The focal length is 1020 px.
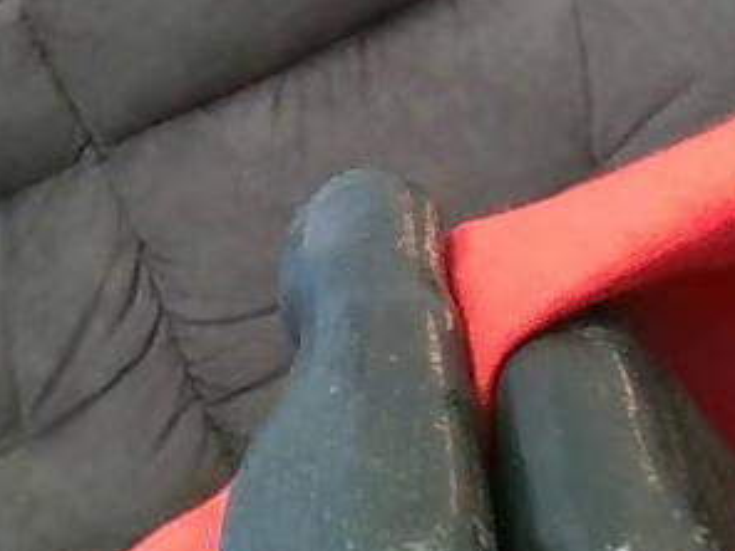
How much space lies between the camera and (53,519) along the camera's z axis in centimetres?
84.4

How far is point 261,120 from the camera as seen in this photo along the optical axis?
2.686ft

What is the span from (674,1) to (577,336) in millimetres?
789

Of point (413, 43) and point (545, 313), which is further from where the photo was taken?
point (413, 43)

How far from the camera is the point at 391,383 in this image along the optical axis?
0.063 m

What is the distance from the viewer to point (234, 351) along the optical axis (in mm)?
849

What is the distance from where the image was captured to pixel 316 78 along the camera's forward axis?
813 mm

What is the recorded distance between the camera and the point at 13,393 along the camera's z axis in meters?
0.841

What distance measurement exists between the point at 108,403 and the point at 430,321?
81.9 centimetres

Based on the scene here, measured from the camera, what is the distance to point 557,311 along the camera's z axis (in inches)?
2.73

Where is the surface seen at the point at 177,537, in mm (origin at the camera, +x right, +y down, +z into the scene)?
(-18, 25, 99)

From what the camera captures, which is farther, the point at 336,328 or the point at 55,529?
the point at 55,529

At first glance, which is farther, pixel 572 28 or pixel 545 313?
pixel 572 28

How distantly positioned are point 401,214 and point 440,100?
0.738 metres

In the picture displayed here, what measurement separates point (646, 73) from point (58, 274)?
0.504 metres

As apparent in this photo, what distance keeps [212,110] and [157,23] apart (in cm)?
8.3

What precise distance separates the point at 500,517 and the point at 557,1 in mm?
785

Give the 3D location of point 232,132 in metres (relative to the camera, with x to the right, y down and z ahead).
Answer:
(-0.110, -0.117, 0.822)

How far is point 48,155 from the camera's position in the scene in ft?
2.729

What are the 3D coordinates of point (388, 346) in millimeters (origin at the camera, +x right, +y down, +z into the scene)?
(1, 4, 66)

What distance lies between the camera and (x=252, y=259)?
83.2 cm
